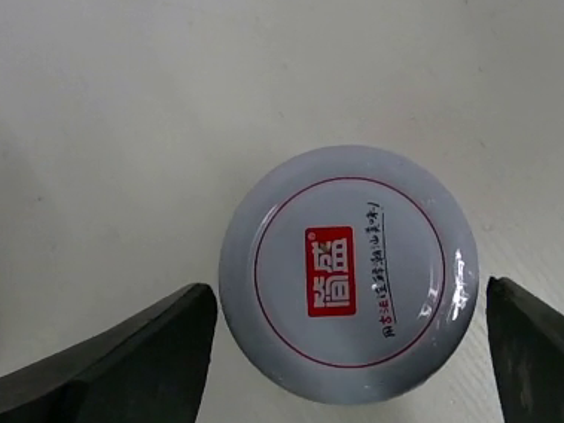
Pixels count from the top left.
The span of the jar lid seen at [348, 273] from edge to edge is 2 in.
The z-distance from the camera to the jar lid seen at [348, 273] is 5 in.
